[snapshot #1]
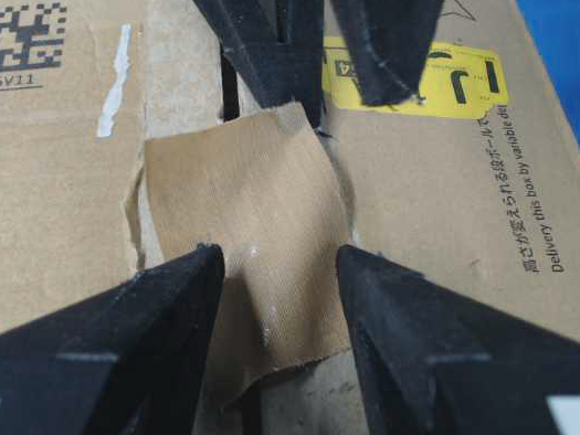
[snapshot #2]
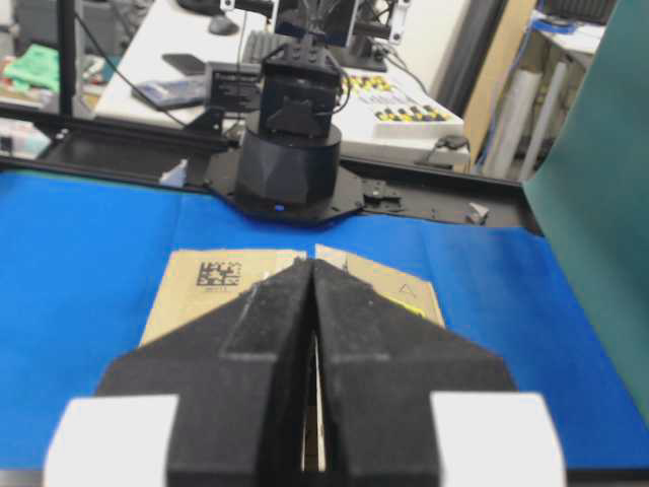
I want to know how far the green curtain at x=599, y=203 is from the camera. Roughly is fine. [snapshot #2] I'd estimate 79 cm.
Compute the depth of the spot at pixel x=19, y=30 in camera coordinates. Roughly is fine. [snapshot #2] Roughly 238 cm.
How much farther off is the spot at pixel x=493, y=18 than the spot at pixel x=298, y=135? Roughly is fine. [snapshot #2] Approximately 138 cm.
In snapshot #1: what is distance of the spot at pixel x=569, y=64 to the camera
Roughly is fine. The spot at pixel x=569, y=64 sits about 40 cm away.
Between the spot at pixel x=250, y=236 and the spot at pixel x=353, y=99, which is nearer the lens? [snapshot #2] The nearer one is the spot at pixel x=250, y=236.
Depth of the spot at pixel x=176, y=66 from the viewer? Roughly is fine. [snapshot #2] It's roughly 131 cm from the lens.
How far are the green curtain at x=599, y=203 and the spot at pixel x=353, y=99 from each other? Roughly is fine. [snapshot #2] It comes to 63 cm.
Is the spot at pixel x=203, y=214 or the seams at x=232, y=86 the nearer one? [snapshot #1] The nearer one is the spot at pixel x=203, y=214.
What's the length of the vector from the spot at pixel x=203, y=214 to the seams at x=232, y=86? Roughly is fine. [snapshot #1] The distance is about 5 cm.
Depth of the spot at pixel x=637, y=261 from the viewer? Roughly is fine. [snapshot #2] Roughly 69 cm from the viewpoint.
